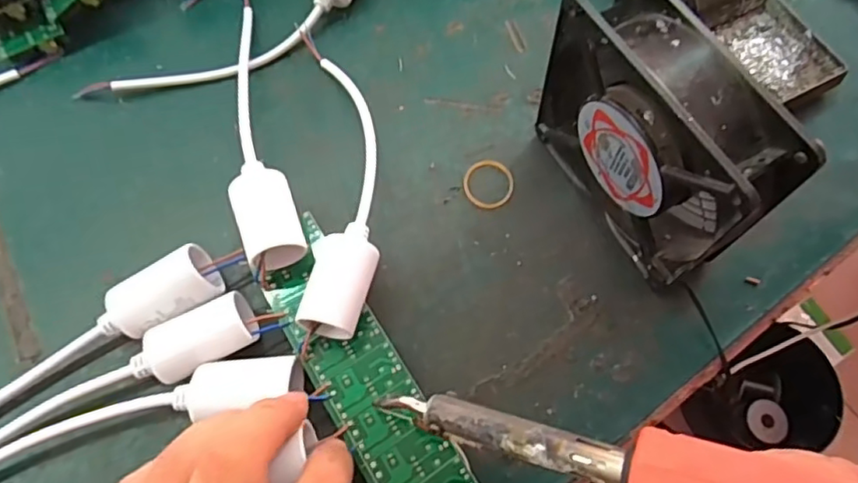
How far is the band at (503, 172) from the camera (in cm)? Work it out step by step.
Edge pixels: (461, 185), (515, 185)
Real size ≈ 3.1 cm
Size in the image = 515 - 461 = 54 px
Focal length ≈ 590 px
Distance = focal length · real size / size in the image = 590 · 3.1 / 54 = 33.9 cm
